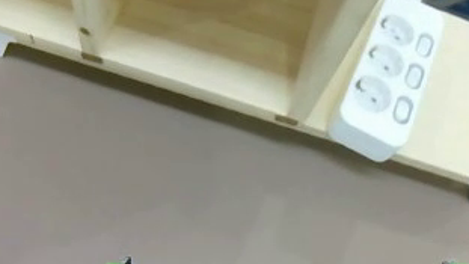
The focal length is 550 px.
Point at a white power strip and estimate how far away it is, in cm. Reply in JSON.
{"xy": [373, 122], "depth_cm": 48.3}
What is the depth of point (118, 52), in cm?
49.0
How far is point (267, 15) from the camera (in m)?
0.54
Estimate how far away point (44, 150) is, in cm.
50.9
